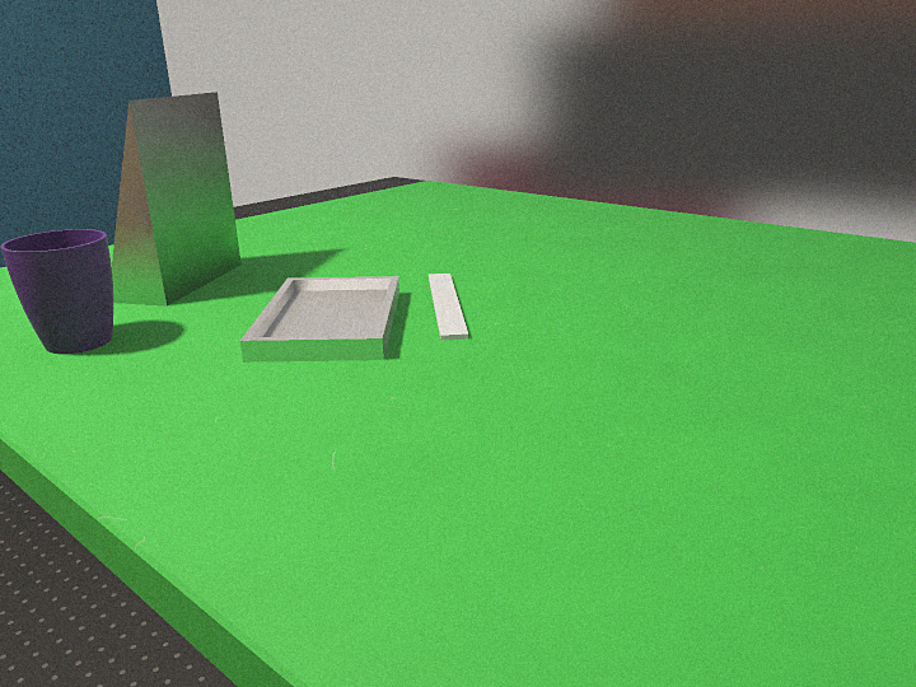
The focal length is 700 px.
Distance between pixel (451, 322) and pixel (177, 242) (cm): 23.7 cm
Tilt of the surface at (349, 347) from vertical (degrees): 0°
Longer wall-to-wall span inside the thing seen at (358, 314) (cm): 12.2 cm
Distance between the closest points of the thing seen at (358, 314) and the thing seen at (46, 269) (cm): 9.8 cm
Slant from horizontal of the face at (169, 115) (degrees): 90°
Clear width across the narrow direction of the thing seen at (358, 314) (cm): 7.8 cm
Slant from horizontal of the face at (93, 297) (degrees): 82°
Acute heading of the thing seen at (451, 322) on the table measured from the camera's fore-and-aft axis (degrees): 5°
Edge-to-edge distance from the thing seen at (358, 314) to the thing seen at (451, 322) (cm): 2.6 cm
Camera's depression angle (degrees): 22°
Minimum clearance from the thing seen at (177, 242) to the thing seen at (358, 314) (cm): 8.5 cm
